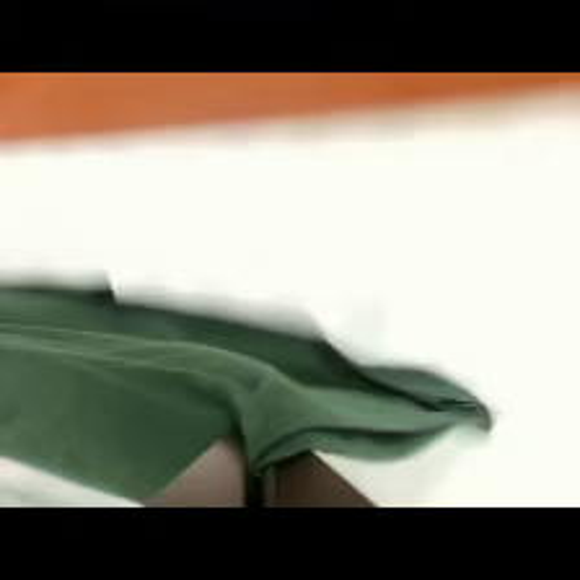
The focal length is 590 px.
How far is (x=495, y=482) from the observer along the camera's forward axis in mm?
452

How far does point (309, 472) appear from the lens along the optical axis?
14.9 cm

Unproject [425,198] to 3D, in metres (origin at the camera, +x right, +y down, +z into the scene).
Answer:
(0.148, -0.106, 0.506)

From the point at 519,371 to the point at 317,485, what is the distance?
371 millimetres

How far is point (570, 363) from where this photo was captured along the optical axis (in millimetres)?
445

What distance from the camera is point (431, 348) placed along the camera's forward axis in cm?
48.9

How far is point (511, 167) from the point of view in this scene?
47.7 centimetres

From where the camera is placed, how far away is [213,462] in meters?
0.157

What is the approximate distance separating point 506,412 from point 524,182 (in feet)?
0.600

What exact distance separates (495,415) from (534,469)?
0.046 metres

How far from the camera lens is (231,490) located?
14.0cm

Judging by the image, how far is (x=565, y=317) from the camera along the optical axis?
0.451 meters

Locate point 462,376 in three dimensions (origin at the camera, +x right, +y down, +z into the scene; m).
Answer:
(0.168, 0.044, 0.475)

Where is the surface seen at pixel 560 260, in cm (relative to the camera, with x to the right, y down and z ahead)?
(23.7, -4.8, 45.7)

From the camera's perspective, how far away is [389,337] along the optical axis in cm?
50.3

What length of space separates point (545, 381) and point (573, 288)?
0.243ft
